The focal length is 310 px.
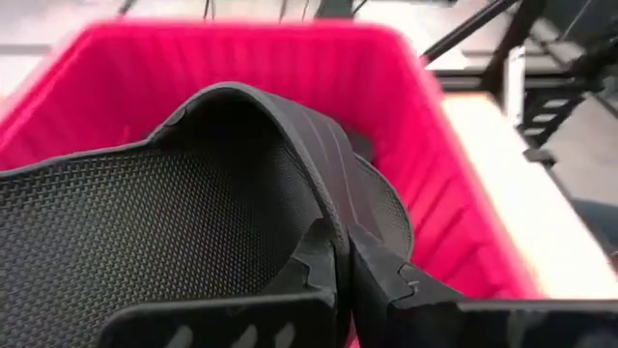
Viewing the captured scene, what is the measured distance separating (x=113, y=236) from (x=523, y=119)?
0.881m

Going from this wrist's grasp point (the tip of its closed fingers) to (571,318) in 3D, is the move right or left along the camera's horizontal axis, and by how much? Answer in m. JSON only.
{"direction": "right", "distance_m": 0.018}

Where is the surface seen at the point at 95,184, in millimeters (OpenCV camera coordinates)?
(-86, 3, 123)

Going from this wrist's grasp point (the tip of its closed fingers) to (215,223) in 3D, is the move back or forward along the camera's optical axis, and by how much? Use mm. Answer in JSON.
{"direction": "forward", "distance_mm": 33}

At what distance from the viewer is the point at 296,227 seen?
0.494 ft

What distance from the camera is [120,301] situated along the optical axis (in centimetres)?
11.9

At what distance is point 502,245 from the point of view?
0.226 meters

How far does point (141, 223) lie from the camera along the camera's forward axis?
12.9 centimetres

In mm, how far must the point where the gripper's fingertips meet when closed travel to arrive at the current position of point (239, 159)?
70

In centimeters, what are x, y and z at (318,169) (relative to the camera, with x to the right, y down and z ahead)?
(0.2, -0.2, 9.7)

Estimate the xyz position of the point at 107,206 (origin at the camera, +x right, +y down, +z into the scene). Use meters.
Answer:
(-0.082, 0.012, 0.124)

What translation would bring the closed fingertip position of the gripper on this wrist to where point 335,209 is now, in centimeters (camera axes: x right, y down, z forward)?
(-0.3, -1.0, -1.8)

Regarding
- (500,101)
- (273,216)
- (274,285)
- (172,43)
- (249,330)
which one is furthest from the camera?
(500,101)

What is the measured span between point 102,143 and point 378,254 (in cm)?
46.8

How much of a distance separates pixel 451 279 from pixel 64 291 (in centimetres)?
27.9

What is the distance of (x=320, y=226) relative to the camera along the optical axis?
0.097 meters

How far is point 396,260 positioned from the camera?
0.240 ft

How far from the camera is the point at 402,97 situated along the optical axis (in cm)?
39.3

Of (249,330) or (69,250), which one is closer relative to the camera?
(249,330)

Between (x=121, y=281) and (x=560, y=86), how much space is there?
88.3cm

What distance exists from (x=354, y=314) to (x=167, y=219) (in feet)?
0.295

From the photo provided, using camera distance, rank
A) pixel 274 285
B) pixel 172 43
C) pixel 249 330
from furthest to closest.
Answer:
pixel 172 43
pixel 274 285
pixel 249 330

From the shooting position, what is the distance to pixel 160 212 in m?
0.134

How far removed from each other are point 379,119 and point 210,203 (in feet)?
1.209

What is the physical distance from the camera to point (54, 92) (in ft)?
1.143

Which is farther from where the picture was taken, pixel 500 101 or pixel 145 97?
pixel 500 101

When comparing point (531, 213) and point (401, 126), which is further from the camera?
point (531, 213)
